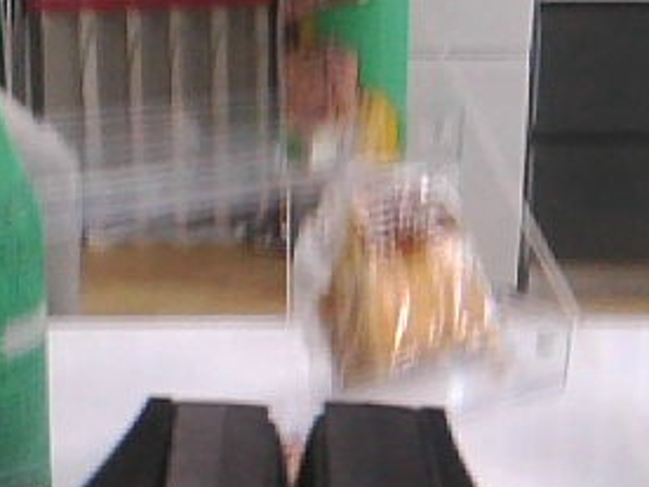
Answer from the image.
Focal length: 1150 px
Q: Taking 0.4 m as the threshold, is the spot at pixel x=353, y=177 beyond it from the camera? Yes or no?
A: yes
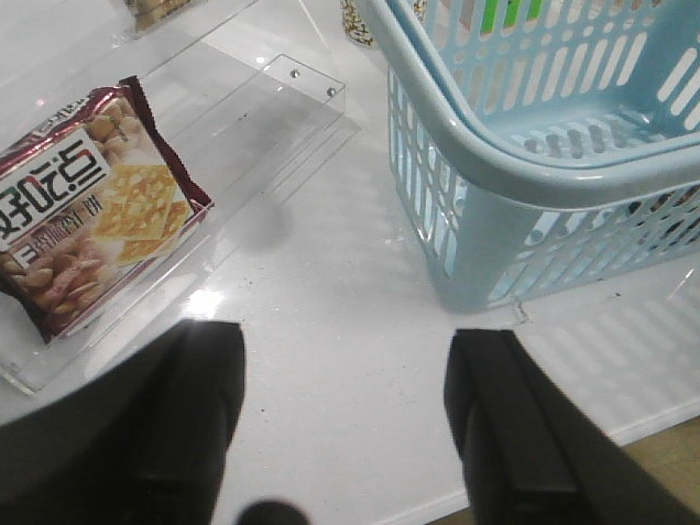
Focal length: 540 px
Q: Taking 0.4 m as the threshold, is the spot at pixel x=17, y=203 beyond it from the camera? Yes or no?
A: no
